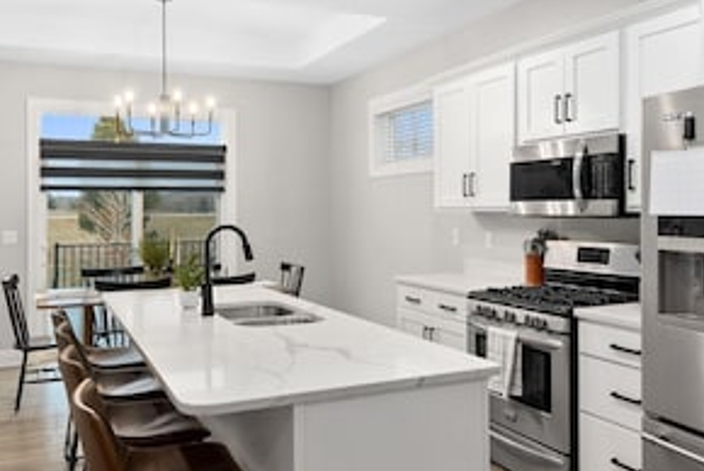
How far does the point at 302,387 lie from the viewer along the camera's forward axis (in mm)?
1832

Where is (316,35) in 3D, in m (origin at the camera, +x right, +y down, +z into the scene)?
(-0.33, -1.82, 6.45)

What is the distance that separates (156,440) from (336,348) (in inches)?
25.9

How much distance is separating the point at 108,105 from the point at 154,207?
1069mm

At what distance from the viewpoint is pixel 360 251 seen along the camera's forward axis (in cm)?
692

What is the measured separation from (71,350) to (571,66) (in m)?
3.01

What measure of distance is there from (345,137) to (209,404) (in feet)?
18.9

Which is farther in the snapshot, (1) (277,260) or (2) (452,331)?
(1) (277,260)

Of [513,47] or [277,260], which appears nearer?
[513,47]

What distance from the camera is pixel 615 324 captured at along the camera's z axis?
3.08 metres

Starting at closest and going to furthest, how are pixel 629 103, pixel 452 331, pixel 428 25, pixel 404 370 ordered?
1. pixel 404 370
2. pixel 629 103
3. pixel 452 331
4. pixel 428 25

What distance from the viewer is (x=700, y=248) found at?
2.36 meters

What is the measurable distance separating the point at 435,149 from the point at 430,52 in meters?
1.01

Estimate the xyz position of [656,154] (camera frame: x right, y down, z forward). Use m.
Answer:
(1.07, -0.29, 2.55)

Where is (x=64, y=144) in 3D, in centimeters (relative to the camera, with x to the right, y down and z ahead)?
(-267, -84, 646)

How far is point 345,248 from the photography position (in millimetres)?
7224

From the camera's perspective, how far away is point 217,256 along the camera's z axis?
23.6 feet

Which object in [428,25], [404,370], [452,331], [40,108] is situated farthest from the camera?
[40,108]

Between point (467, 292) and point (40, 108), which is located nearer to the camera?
point (467, 292)

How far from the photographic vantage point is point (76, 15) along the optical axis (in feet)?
19.0

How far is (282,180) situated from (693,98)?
5263 millimetres

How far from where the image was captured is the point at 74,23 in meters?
5.88

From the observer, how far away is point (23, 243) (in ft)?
20.6
